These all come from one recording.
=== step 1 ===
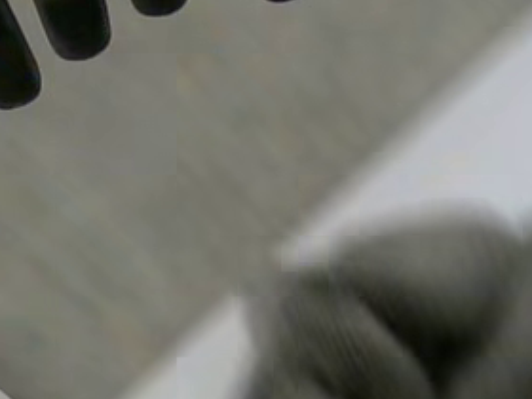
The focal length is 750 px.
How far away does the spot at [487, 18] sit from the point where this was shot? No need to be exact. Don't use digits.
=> Fifty-nine centimetres
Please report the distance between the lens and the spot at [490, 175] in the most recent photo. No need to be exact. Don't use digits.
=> Forty-four centimetres
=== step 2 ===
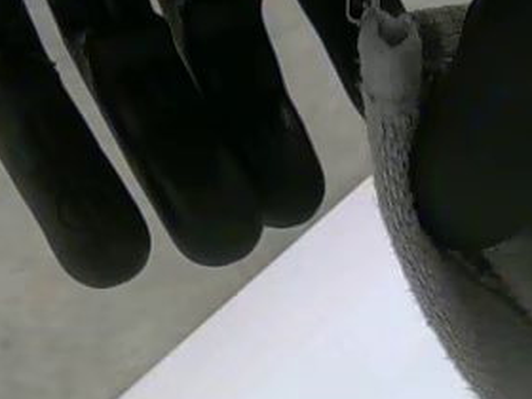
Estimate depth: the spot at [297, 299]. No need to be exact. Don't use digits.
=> Fifty-nine centimetres
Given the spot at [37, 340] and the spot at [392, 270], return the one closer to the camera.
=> The spot at [392, 270]
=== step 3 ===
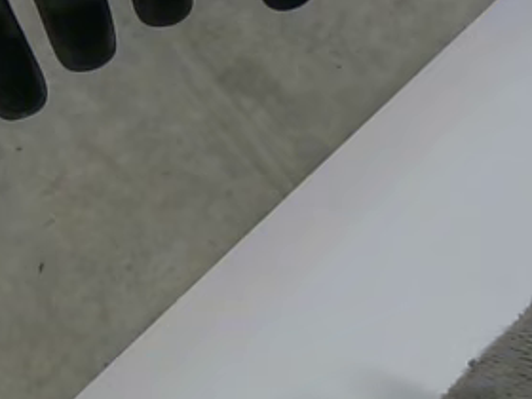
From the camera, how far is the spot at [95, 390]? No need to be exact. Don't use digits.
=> Sixty-one centimetres
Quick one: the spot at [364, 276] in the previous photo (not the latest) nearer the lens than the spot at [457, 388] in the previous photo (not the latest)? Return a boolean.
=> False
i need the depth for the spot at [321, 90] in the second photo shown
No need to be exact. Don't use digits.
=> Seventy-four centimetres
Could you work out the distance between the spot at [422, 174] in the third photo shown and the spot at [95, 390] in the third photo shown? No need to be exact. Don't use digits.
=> Thirty-two centimetres
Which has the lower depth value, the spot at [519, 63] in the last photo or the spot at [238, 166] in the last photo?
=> The spot at [519, 63] in the last photo
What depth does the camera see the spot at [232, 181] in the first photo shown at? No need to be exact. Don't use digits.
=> Fifty-seven centimetres
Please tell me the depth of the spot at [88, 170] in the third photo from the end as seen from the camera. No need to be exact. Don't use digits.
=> Fifty-five centimetres
